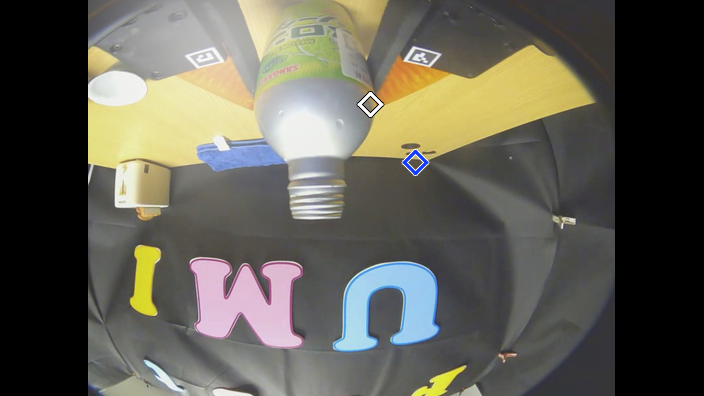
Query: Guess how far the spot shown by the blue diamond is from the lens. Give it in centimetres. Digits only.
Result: 61.7
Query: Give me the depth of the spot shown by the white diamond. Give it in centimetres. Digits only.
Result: 9.9
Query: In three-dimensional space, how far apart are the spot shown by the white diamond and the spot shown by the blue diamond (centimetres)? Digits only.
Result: 55.4
